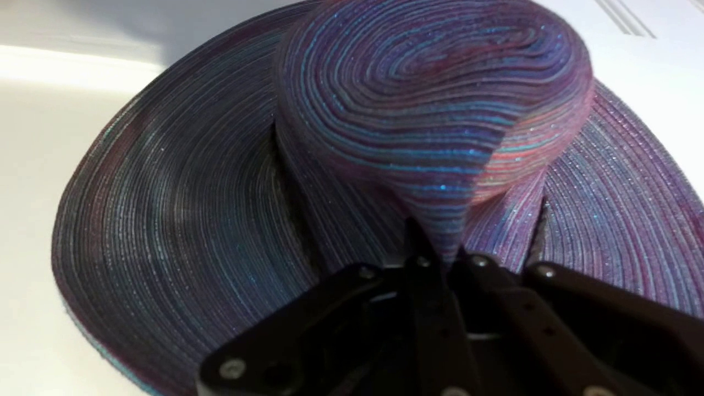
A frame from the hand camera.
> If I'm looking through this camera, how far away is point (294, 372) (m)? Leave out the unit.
0.087
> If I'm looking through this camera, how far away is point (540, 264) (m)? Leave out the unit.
0.123
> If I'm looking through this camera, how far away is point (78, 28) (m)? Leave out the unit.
0.341
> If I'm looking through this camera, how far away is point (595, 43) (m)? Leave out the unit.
0.443
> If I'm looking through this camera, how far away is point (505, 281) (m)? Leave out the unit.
0.114
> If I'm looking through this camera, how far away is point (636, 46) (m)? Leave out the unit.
0.445
